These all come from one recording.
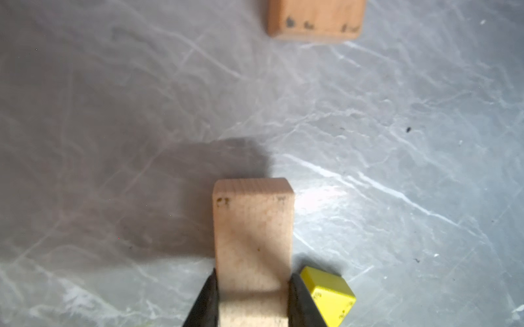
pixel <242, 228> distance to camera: 8 cm
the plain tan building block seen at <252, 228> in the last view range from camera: 9 cm
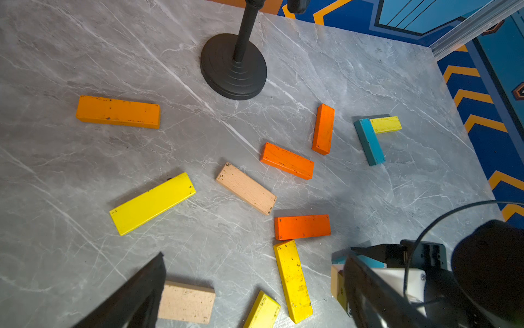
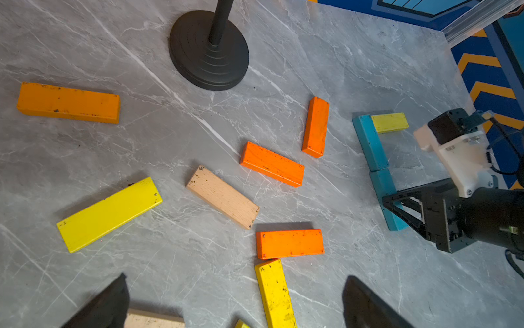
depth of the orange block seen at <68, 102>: 21 cm
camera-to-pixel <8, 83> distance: 20 cm
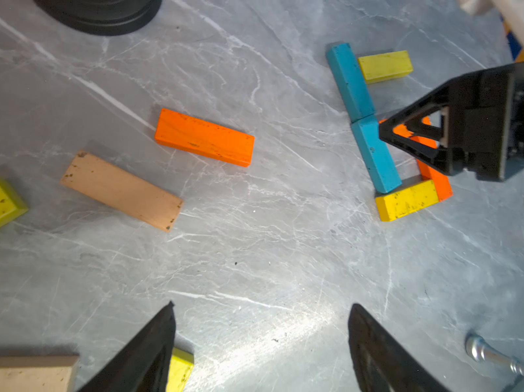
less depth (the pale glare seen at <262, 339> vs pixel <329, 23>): The pale glare seen at <262, 339>
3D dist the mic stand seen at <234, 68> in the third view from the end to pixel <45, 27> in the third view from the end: 25 cm
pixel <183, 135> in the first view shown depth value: 9 cm
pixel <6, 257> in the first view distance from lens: 8 cm
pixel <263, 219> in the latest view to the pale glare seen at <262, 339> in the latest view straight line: 11 cm
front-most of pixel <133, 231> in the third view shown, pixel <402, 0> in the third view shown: Pixel <133, 231> in the third view shown
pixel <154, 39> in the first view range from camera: 7 cm
